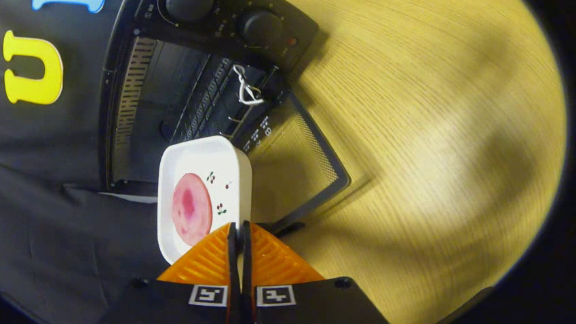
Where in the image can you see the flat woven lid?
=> no flat woven lid visible
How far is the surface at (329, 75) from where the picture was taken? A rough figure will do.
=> about 19 cm
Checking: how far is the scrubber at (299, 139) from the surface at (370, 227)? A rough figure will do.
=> not in this picture
